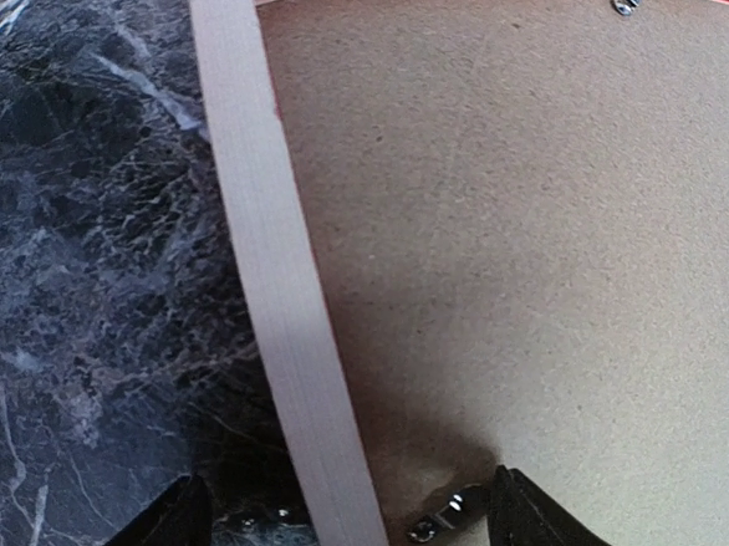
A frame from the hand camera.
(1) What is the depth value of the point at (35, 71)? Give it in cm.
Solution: It's about 9.4 cm away.
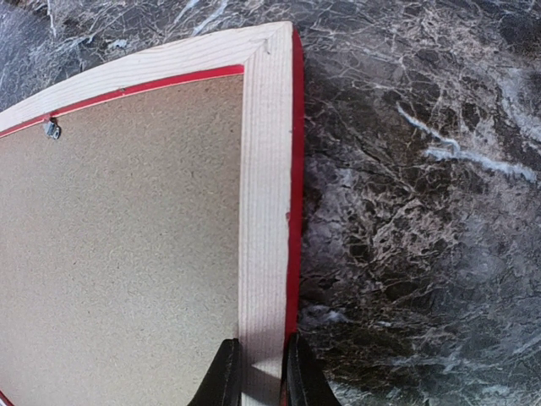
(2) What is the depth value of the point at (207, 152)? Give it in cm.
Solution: It's about 10.6 cm away.
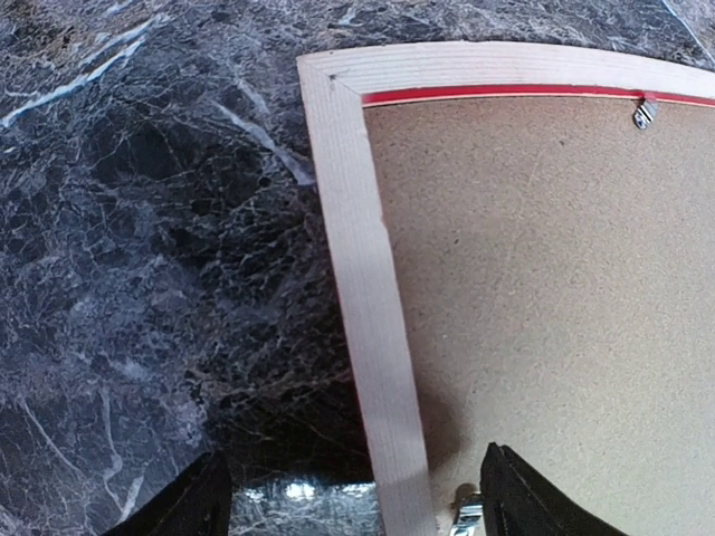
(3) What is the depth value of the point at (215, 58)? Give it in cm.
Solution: It's about 11.5 cm away.
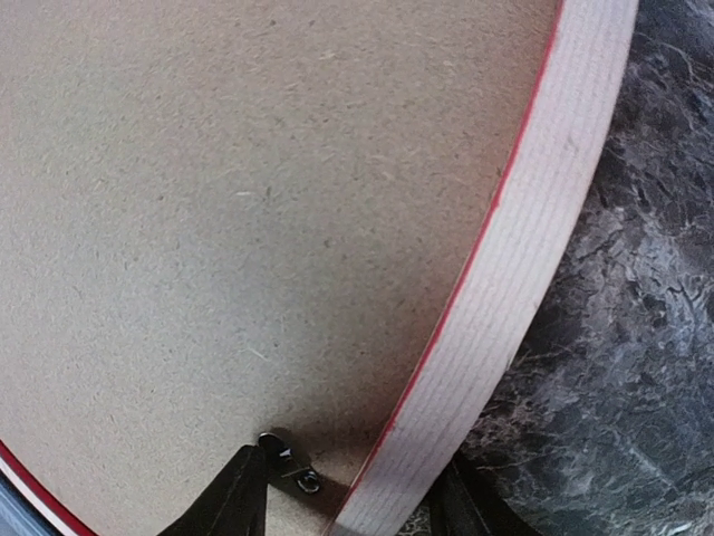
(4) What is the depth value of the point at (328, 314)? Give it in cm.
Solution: It's about 8.7 cm away.
